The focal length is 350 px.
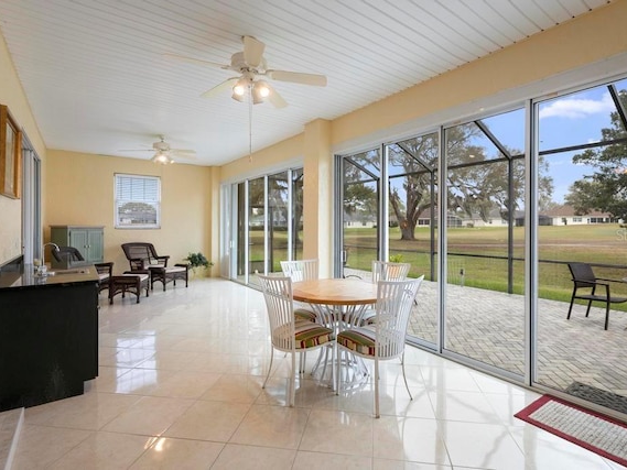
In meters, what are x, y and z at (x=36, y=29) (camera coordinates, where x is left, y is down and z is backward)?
(2.16, -1.62, -2.84)

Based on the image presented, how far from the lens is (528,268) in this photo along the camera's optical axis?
2838mm

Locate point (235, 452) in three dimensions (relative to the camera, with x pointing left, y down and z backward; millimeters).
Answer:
(459, 1290, -2093)

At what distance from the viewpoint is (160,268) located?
709 cm

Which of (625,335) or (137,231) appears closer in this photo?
(625,335)

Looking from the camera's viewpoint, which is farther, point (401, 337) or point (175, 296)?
point (175, 296)

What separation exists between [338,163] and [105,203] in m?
5.69

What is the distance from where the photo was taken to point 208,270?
30.0 ft

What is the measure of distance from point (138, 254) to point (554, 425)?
789 centimetres

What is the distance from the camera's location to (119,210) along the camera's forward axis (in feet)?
26.5

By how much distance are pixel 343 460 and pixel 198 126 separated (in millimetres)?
4946

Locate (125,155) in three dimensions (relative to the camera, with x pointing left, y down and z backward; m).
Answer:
(4.15, -1.75, -7.93)

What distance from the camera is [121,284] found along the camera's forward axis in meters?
6.13

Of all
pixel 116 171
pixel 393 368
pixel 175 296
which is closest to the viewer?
pixel 393 368

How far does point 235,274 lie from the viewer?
855 cm

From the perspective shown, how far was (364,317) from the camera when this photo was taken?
3304 mm

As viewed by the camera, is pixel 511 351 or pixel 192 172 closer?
pixel 511 351

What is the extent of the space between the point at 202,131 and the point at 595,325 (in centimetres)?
568

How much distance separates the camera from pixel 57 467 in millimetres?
1988

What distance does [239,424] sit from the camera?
2397 mm

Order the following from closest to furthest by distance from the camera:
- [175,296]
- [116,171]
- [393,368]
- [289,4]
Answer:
1. [289,4]
2. [393,368]
3. [175,296]
4. [116,171]

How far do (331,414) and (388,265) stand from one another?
1.74m

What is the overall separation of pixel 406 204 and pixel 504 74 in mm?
1717
